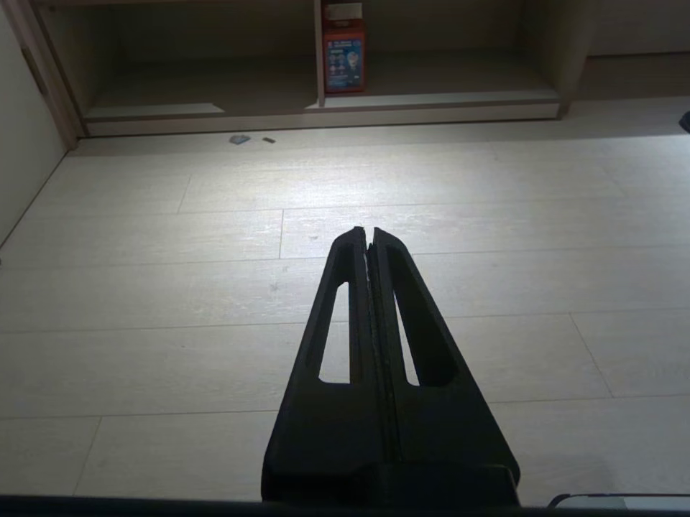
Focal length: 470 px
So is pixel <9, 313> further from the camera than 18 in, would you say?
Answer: yep
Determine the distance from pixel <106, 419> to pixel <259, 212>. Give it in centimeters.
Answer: 62.1 cm
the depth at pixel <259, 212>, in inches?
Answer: 48.3 in
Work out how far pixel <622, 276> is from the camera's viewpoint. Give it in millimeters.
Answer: 1047 mm
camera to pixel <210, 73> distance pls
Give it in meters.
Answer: 1.736 m
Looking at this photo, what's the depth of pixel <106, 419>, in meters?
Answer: 0.803 m
